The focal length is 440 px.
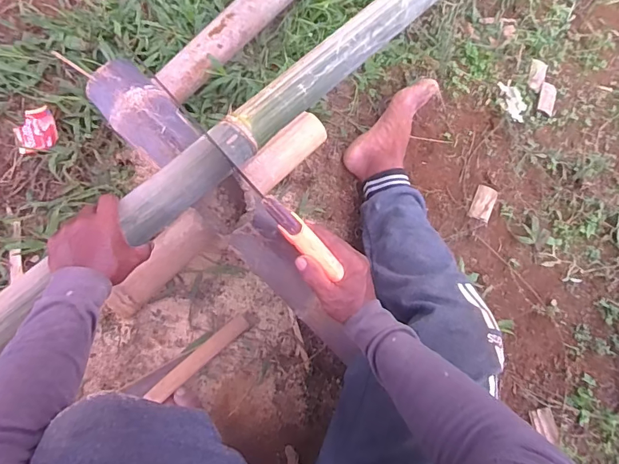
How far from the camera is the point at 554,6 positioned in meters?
0.978

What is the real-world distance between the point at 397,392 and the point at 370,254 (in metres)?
0.292

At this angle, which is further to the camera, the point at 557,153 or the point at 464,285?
the point at 557,153

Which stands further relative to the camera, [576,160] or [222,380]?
[576,160]

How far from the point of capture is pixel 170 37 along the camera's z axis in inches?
35.03

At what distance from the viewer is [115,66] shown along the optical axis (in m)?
0.709

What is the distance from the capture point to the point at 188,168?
2.014ft

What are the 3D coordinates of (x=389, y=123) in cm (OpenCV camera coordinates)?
(14.8, -20.2, 81.2)

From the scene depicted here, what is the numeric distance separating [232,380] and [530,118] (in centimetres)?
79.0

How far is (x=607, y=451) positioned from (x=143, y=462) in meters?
0.813

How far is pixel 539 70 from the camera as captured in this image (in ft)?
3.029

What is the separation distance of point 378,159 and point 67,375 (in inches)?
23.54

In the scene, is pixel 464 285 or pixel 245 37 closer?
pixel 464 285

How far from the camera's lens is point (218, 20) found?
81.6 centimetres

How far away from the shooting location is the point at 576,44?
0.959m

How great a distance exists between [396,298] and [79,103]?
0.699 m

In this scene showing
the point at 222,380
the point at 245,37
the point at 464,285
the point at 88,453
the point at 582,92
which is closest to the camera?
the point at 88,453

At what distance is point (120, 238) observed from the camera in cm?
57.2

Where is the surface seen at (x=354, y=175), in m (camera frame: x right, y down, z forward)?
(0.087, -0.110, 0.848)

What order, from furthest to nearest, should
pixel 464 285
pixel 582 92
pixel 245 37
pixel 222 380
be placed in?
pixel 582 92
pixel 245 37
pixel 222 380
pixel 464 285

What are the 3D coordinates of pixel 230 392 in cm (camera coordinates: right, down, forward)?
(-13.7, 28.0, 76.4)

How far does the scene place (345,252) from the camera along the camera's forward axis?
563 millimetres

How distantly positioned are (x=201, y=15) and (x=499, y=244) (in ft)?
2.453
